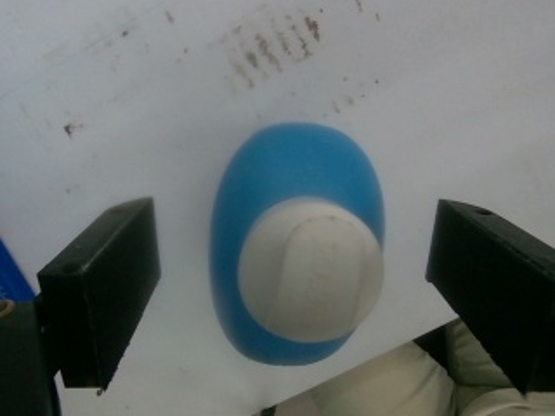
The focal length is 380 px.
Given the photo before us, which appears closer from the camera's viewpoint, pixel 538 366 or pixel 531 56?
pixel 538 366

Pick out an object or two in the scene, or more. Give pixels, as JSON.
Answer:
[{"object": "bottle", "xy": [297, 252]}]

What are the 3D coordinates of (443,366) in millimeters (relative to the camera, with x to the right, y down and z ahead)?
(222, 214, 517)

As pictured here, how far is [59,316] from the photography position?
0.233ft

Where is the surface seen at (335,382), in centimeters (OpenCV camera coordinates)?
(6.3, 19.2, 41.6)

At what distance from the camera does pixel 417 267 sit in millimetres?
282

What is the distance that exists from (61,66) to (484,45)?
284 mm

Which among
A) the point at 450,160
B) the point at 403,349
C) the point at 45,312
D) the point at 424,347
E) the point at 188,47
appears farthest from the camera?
the point at 424,347

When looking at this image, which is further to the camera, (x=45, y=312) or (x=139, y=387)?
(x=139, y=387)

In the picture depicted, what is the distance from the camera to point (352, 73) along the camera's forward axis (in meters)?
0.257

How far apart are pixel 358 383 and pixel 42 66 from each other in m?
0.418

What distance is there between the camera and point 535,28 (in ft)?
0.848

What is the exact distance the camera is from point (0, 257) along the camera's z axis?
0.253 meters

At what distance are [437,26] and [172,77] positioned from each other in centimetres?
18.0

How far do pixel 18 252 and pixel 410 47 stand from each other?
311mm

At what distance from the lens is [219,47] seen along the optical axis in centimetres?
24.9

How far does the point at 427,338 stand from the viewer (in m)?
0.521

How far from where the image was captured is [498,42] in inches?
10.18
